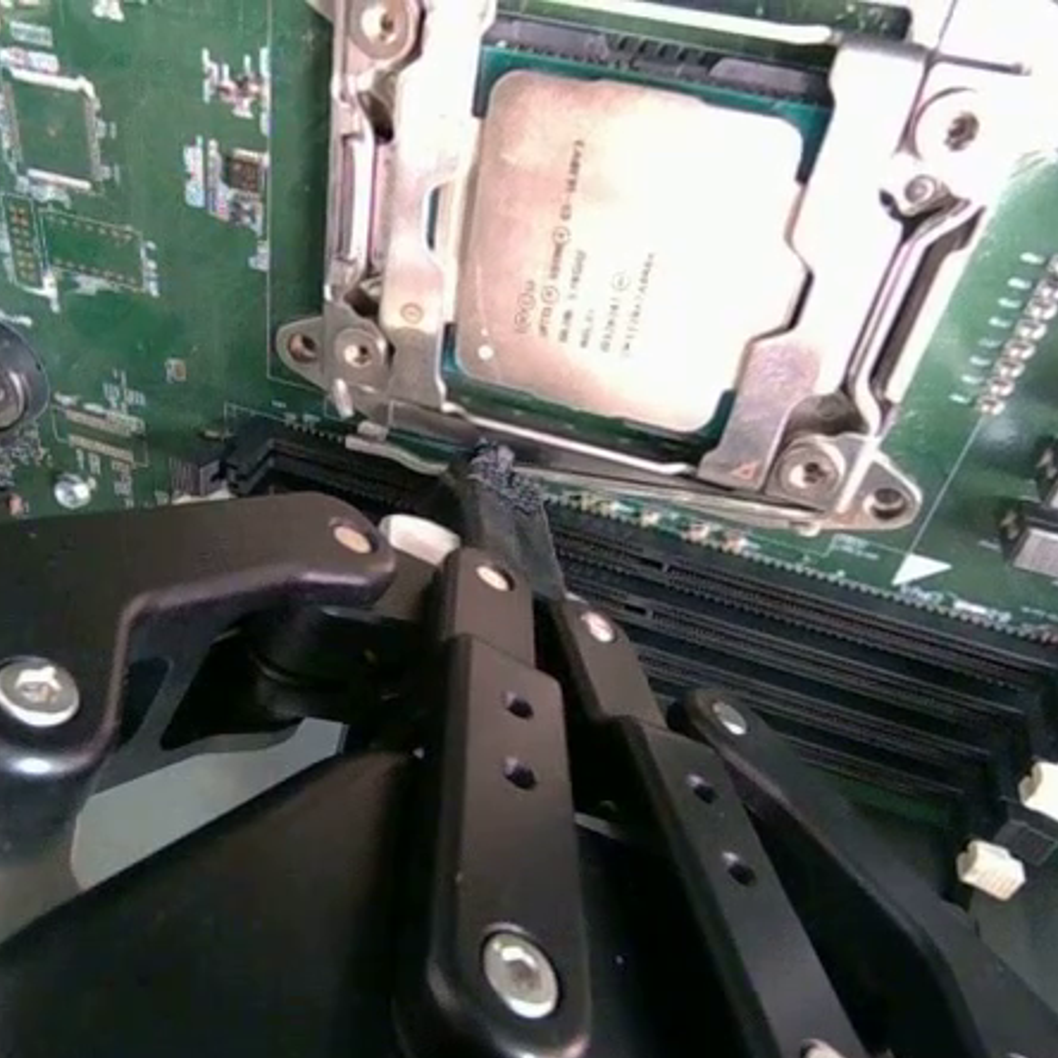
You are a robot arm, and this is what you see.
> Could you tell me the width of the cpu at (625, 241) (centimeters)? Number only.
4.5
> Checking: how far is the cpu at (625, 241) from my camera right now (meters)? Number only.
0.122
